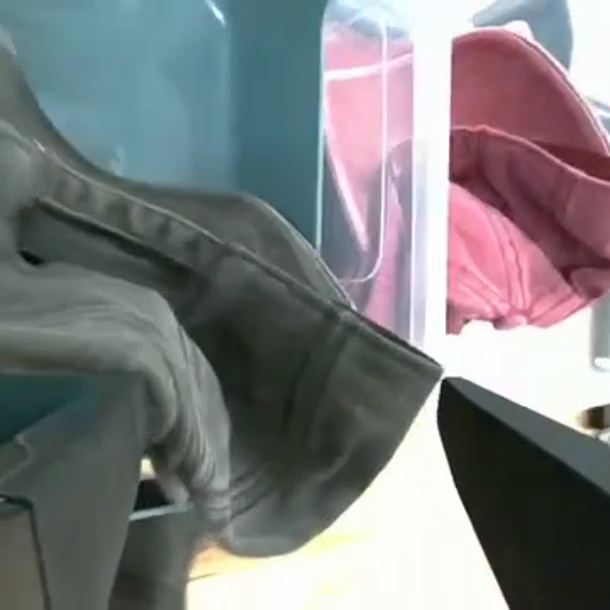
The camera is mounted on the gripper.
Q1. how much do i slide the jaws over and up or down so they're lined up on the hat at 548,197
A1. Roughly 151 mm to the right and 10 mm up.

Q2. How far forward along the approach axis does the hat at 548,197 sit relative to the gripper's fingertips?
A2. About 213 mm along the axis.

